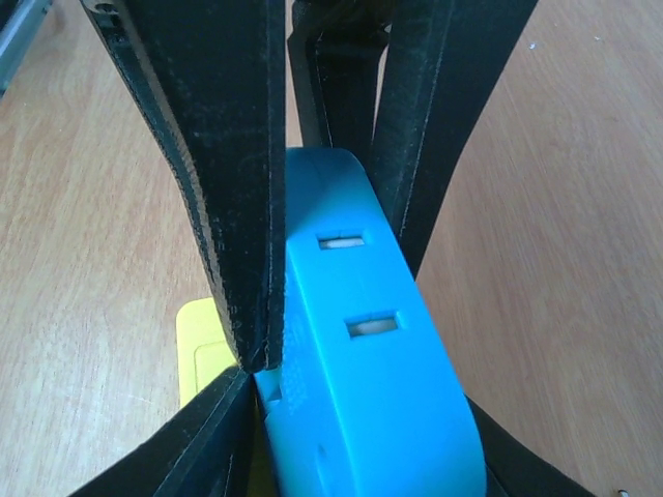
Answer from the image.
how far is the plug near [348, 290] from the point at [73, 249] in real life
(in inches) Close to 8.6 in.
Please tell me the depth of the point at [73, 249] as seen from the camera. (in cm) 21.9 cm, roughly.
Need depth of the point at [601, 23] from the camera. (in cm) It's roughly 35.0 cm from the lens.
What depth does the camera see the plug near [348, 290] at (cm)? About 5.3 cm from the camera.
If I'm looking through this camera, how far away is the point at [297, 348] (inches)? Looks like 2.2 in.
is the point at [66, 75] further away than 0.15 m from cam Yes.
